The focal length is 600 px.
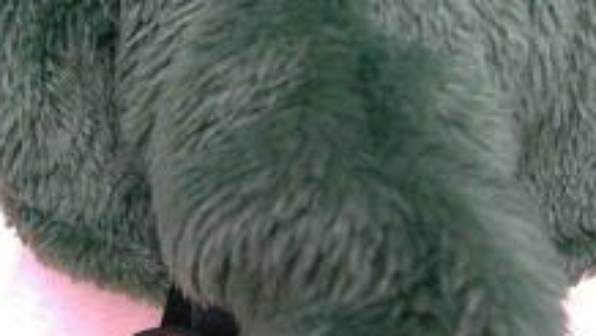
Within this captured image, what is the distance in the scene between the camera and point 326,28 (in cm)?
7.5

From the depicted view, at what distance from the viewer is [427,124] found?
0.072m

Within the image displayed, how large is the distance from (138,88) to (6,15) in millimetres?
22

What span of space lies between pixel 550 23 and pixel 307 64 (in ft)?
0.121

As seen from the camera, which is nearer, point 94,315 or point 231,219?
point 231,219

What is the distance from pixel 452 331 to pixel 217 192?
0.030 meters

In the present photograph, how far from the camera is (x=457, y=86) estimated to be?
7.6cm

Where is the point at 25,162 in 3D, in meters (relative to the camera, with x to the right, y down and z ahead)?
(-0.041, -0.001, 0.088)

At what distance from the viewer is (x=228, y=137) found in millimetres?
71

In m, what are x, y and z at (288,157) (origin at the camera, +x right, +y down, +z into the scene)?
(-0.001, -0.001, 0.068)

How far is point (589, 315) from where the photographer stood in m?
0.169

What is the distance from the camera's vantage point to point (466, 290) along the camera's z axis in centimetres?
6.2

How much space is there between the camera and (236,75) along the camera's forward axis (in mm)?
73

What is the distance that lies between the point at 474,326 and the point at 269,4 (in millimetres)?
45

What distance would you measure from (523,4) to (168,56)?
1.91 inches

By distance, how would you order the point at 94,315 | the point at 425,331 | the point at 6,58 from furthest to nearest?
1. the point at 94,315
2. the point at 6,58
3. the point at 425,331

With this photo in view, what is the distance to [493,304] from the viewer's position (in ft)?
0.204

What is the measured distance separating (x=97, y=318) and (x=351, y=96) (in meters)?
0.113

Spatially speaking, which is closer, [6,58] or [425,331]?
[425,331]

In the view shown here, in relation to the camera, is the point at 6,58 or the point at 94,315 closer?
the point at 6,58

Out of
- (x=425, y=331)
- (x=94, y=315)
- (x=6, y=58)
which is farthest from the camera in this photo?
(x=94, y=315)

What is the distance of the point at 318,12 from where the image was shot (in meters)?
0.076

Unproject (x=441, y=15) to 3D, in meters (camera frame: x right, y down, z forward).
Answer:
(0.018, -0.019, 0.079)
